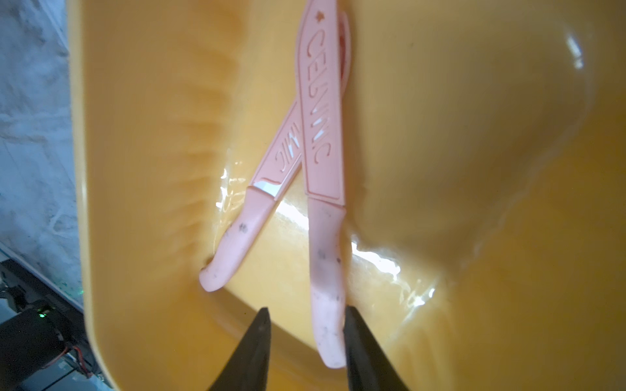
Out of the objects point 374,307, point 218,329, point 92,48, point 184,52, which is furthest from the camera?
point 218,329

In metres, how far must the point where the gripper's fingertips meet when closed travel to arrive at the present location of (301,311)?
0.049

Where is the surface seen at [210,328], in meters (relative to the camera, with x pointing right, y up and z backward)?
(-0.066, -0.084, -0.147)

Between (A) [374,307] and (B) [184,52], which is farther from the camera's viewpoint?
(A) [374,307]

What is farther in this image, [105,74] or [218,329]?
[218,329]

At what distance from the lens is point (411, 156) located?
3.83 inches

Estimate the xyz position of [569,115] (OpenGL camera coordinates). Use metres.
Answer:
(0.092, 0.026, -0.078)

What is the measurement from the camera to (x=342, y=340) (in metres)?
0.106

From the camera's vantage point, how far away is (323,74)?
90 mm

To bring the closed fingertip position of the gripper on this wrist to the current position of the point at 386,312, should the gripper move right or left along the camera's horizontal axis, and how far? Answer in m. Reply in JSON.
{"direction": "right", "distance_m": 0.042}

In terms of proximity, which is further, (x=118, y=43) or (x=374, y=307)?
(x=374, y=307)

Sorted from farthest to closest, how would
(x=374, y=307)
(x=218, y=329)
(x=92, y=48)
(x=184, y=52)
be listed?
(x=218, y=329) > (x=374, y=307) > (x=184, y=52) > (x=92, y=48)

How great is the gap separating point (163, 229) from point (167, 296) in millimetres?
46

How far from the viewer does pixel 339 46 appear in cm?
8.7

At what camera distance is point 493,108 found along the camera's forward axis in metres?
0.084

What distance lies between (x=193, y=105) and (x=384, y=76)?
8.5 centimetres

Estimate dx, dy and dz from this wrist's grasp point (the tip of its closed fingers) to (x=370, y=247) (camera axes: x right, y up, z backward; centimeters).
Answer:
(3.1, 2.5, -1.9)

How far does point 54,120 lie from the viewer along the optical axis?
7.07 inches

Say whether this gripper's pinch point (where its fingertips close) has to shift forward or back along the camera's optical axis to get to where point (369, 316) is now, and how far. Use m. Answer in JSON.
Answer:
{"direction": "forward", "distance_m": 0.031}

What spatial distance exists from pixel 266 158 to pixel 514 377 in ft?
0.404

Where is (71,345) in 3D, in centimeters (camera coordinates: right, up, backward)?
(-27.6, -16.3, -25.5)

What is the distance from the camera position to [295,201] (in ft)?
0.398

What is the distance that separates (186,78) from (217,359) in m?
0.150

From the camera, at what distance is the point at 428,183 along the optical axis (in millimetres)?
98

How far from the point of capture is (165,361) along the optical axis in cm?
12.5

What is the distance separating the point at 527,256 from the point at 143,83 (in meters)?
0.151

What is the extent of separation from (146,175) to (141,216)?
19mm
